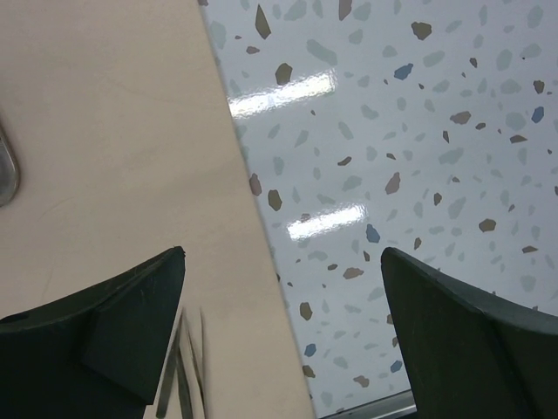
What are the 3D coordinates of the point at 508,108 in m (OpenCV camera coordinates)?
(0.215, -0.102, 0.327)

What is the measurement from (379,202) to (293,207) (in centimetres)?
8.5

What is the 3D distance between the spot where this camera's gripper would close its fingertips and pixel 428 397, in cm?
7.5

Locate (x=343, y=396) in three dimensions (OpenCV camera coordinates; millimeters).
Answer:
(63, 200, 376)

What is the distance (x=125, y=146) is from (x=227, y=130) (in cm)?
8.9

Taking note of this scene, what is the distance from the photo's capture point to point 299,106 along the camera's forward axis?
0.31 metres

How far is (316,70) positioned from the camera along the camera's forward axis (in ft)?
0.99

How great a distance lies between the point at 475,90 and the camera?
1.051 ft

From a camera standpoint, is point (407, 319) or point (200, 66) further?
point (200, 66)

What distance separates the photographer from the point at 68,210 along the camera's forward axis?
300 mm

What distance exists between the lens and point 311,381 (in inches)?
14.46

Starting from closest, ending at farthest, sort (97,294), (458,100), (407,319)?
(97,294) → (407,319) → (458,100)

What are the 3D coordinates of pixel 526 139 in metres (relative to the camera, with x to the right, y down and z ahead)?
(0.238, -0.075, 0.336)

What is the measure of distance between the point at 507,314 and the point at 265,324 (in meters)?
0.29

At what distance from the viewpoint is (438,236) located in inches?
13.68

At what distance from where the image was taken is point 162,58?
0.28 meters

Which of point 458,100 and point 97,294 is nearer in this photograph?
point 97,294

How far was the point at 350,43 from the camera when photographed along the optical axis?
0.30 m

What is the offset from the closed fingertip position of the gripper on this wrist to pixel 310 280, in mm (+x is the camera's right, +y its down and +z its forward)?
(26, 48, 194)

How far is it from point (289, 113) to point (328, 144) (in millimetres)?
45

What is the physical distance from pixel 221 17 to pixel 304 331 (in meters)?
0.30

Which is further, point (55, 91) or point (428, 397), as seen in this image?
point (55, 91)

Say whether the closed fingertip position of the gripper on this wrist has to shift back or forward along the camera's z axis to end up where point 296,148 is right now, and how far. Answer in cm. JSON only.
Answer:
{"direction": "forward", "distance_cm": 16.5}

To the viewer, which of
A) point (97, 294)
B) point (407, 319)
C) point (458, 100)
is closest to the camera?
point (97, 294)

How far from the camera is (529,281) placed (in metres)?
0.37

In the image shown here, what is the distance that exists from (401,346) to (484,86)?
0.30 metres

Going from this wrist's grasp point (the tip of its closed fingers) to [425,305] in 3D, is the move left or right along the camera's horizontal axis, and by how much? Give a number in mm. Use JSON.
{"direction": "right", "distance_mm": 44}
